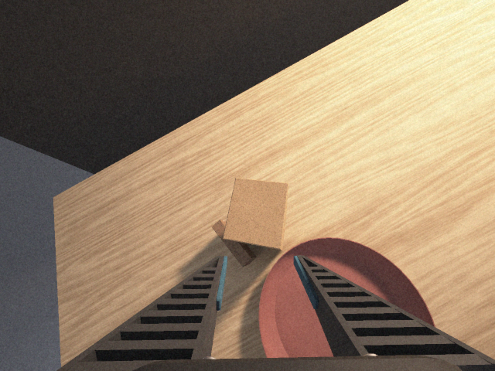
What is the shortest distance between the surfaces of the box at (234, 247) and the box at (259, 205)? 9mm
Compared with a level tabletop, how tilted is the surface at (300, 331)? 0 degrees
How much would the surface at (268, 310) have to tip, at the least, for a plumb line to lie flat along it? 54 degrees
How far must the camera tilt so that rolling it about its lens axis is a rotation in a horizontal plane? 22 degrees
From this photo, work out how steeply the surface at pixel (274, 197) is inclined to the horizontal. 0 degrees
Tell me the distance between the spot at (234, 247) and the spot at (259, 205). 145mm
